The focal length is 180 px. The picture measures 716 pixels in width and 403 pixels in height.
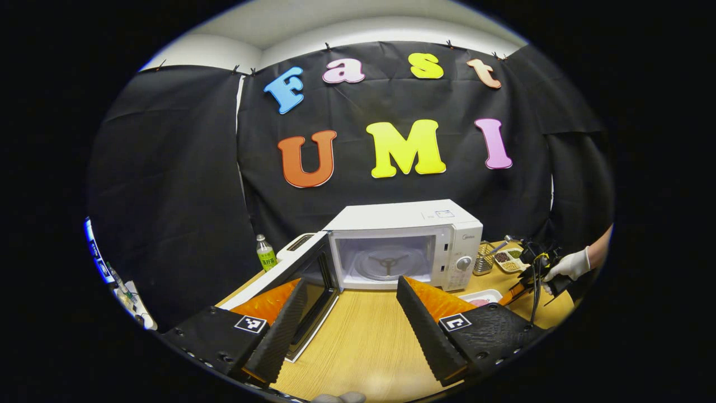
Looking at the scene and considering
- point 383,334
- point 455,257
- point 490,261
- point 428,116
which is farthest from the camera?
point 428,116

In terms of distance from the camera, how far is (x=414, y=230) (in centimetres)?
39.3

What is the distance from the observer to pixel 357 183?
80.1 cm

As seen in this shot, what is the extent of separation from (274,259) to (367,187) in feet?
1.693

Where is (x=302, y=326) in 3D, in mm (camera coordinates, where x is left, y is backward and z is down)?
(116, -289, 304)

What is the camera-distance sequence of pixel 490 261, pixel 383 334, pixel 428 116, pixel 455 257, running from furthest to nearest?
1. pixel 428 116
2. pixel 490 261
3. pixel 455 257
4. pixel 383 334

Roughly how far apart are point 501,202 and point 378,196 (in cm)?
63.2

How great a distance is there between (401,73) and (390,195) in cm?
73.1

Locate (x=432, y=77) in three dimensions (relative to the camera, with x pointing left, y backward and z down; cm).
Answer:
(-39.4, -63.7, -73.9)

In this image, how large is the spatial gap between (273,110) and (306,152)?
14.06 inches

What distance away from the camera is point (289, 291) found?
11.8cm

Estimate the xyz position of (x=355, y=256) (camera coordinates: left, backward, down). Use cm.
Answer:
(0.3, -61.1, 21.1)

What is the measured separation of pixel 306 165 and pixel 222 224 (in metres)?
0.532

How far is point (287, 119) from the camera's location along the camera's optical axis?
0.763 metres

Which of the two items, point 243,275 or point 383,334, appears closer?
point 383,334

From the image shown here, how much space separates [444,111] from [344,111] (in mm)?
486

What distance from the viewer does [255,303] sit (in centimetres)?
9.1

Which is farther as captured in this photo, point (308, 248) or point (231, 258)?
point (231, 258)

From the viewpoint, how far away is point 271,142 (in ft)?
2.538

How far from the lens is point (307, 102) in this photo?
0.747m

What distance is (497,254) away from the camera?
488mm

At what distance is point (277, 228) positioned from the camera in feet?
2.840

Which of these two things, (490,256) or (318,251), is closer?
(318,251)
